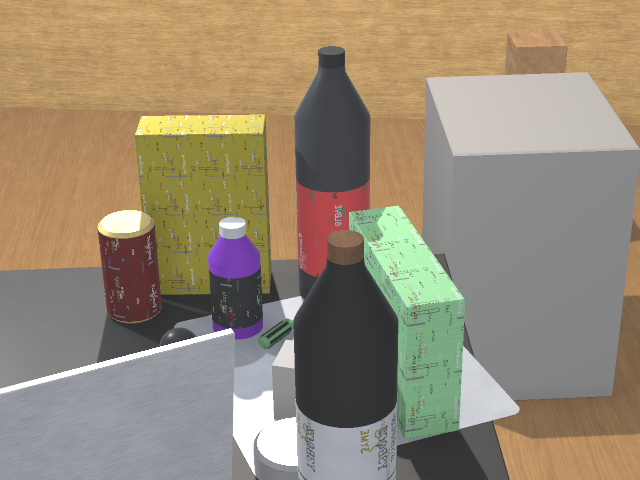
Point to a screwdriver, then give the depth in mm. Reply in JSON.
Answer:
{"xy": [276, 333], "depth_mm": 1427}

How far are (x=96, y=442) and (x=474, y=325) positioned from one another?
1.830 meters

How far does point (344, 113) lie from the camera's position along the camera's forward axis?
1395mm

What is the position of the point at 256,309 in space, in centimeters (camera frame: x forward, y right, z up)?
(143.7, -7.4, -8.1)

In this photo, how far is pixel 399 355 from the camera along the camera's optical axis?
1.248m

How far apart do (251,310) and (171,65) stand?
3112 mm

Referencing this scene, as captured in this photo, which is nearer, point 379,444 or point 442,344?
point 379,444

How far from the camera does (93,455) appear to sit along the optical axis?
1.065m

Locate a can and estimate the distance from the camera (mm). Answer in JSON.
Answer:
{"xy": [130, 266], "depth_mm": 1437}

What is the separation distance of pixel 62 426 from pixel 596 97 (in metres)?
2.086

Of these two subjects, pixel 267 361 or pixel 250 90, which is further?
pixel 250 90

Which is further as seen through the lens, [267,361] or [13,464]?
[267,361]

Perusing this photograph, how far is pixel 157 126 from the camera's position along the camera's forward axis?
4.773ft

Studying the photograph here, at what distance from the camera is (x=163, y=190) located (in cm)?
146.7

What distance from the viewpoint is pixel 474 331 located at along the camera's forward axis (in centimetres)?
281.4

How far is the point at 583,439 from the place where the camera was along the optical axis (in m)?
2.782

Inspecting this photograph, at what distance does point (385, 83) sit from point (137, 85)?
0.897 meters

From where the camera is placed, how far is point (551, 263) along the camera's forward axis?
2740 mm

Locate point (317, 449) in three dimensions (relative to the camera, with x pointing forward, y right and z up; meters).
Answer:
(1.057, -0.002, -0.178)
